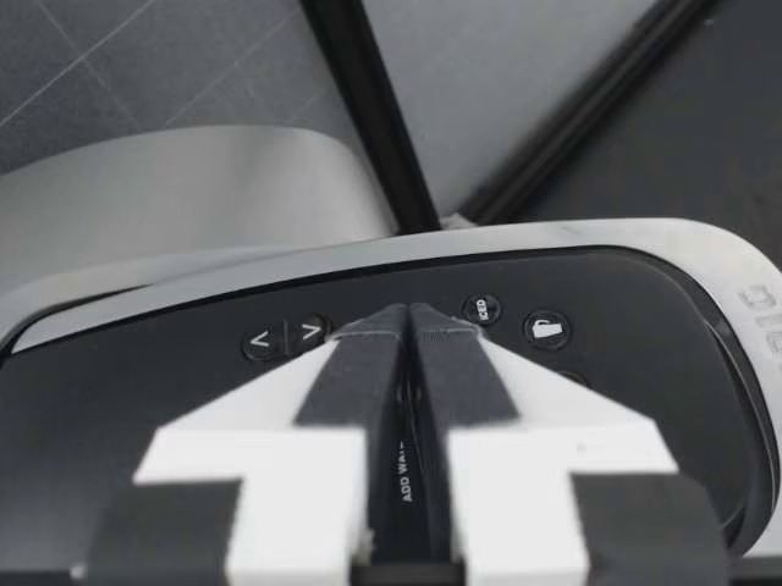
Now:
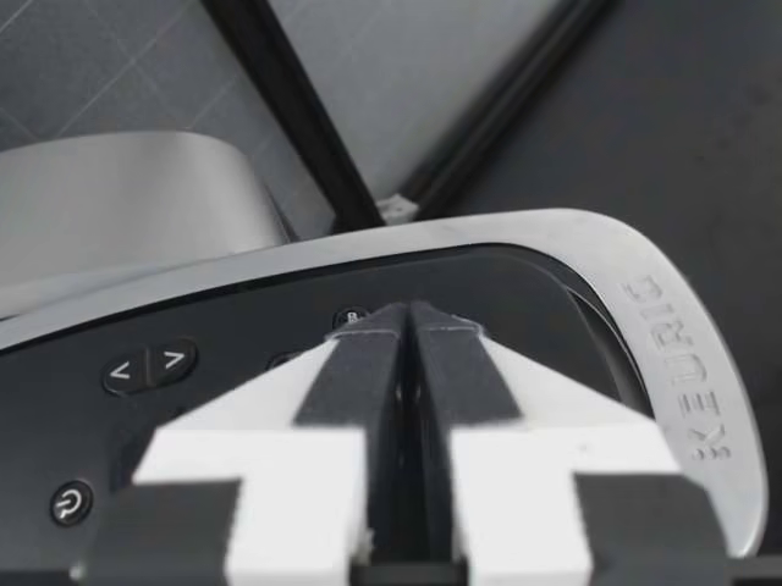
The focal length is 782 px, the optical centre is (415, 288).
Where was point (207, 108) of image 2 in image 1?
[295, 114]
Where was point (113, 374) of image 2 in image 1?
[252, 341]
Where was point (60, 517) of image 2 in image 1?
hidden
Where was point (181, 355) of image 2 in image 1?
[317, 329]
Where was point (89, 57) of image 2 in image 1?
[199, 57]
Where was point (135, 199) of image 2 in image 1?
[258, 186]
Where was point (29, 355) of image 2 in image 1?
[168, 321]
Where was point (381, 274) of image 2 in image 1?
[509, 266]
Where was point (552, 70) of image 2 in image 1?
[613, 106]
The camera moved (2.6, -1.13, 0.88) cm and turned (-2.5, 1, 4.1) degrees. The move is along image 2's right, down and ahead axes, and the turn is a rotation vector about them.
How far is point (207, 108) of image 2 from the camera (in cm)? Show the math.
Match in image 1: (295, 114)
Lens distortion: small
Without the rotation = (295, 114) rotated by (2.5, -1, -4.1) degrees = (266, 87)
Parallax in x = 266 - 207 = 59 px
Pixels from centre = 266 - 415 = -149 px
Depth = (focal length * move right - pixels from centre * move ahead) / parallax = (782 * 2.6 - (-149) * 0.88) / 59 = (2033.2 - (-131.12)) / 59 = 2164.32 / 59 = 36.7 cm
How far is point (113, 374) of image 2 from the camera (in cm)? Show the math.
Match in image 1: (252, 341)
Lens distortion: small
Without the rotation = (252, 341) rotated by (2.5, -1, -4.1) degrees = (241, 319)
Parallax in x = 241 - 113 = 128 px
Pixels from centre = 241 - 415 = -174 px
Depth = (focal length * move right - pixels from centre * move ahead) / parallax = (782 * 2.6 - (-174) * 0.88) / 128 = (2033.2 - (-153.12)) / 128 = 2186.32 / 128 = 17.1 cm
